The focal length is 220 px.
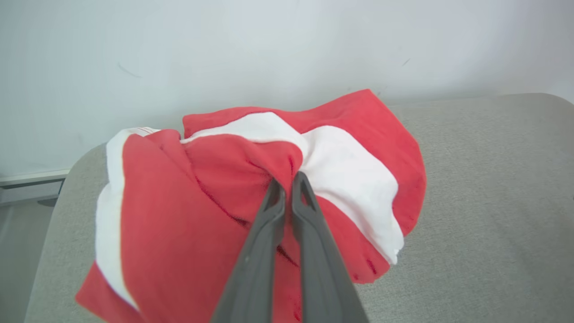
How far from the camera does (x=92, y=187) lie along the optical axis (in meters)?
0.312

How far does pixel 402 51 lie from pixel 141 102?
1.779 ft

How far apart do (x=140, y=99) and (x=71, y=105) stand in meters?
0.140

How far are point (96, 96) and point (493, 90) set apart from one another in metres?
0.940

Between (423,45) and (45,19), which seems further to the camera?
(423,45)

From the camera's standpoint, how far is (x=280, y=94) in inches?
19.06

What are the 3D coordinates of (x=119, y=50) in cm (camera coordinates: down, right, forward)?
(-17.6, -27.7, 35.9)

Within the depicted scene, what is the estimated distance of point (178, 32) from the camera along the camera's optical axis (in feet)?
1.148

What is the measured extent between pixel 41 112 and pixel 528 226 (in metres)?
0.869

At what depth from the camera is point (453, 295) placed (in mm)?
228

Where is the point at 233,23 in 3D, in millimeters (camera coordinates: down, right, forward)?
(-211, -82, 350)

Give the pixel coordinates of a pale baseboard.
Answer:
(31,176)

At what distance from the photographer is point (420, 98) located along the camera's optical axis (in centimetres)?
55.0

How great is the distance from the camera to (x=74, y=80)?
1.287 ft

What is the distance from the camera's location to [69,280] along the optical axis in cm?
23.7

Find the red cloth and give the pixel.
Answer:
(251,179)

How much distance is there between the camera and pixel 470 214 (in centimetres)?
27.7

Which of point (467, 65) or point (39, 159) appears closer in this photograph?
point (467, 65)
